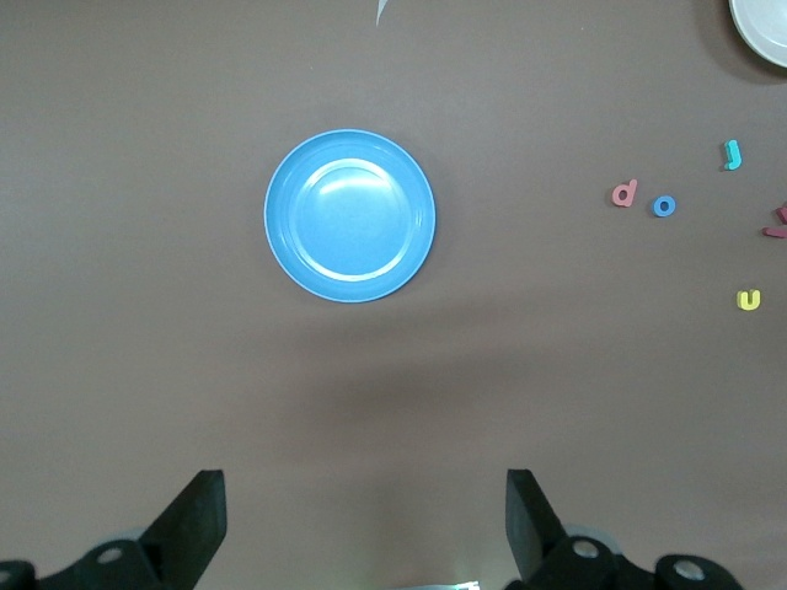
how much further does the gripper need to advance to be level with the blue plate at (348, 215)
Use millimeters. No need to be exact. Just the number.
415
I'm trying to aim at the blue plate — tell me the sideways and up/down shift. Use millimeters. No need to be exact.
48 left; 127 up
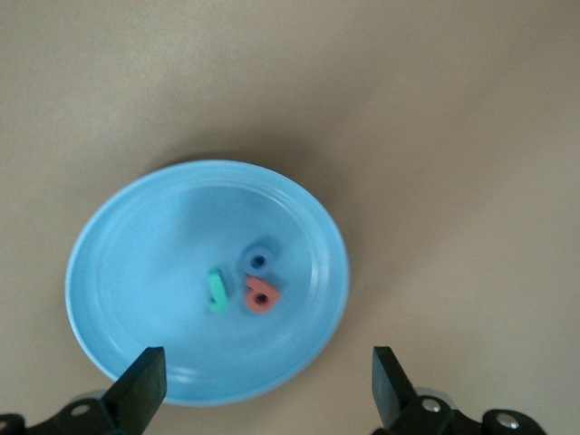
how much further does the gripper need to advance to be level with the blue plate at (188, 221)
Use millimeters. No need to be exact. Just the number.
95
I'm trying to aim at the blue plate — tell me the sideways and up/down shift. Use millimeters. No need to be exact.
66 left; 54 up
